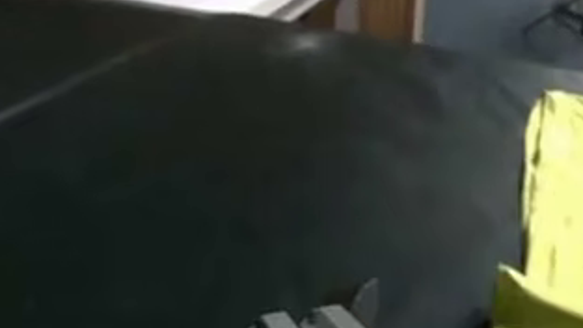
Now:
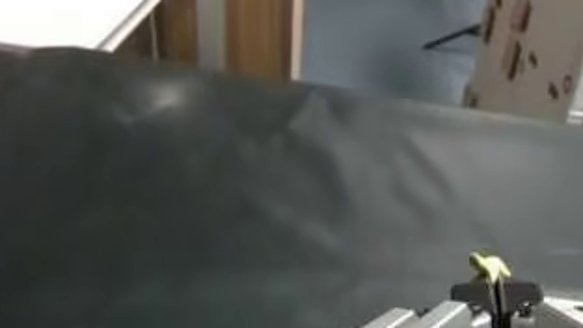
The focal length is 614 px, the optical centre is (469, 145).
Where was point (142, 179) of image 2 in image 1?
[283, 85]
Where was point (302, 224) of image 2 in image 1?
[402, 119]
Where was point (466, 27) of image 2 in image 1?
hidden
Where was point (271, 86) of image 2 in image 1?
[386, 43]
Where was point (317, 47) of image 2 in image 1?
hidden
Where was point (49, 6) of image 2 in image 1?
out of view
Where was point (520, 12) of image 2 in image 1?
out of view
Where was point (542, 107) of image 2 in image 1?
out of view
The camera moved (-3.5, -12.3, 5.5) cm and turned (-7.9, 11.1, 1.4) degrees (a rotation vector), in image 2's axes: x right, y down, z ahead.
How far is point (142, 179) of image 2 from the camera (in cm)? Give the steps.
Match in image 1: (283, 85)
Lens distortion: small
Without the rotation = (283, 85) rotated by (7.9, -11.1, -1.4) degrees = (134, -5)
Shift in y = -5 - 179 = -184 px
Pixels from centre = -5 - 145 = -150 px
Depth = (focal length · move down - pixels from centre · move ahead) / shift = (614 · (-12.3) - (-150) · 5.5) / (-184) = (-7552.2 - (-825)) / (-184) = -6727.2 / (-184) = 36.6 cm
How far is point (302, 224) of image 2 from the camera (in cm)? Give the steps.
Match in image 1: (402, 119)
Lens distortion: small
Without the rotation = (402, 119) rotated by (7.9, -11.1, -1.4) degrees = (273, 33)
Shift in y = 33 - 224 = -191 px
Pixels from centre = 33 - 145 = -112 px
Depth = (focal length · move down - pixels from centre · move ahead) / shift = (614 · (-12.3) - (-112) · 5.5) / (-191) = (-7552.2 - (-616)) / (-191) = -6936.2 / (-191) = 36.3 cm
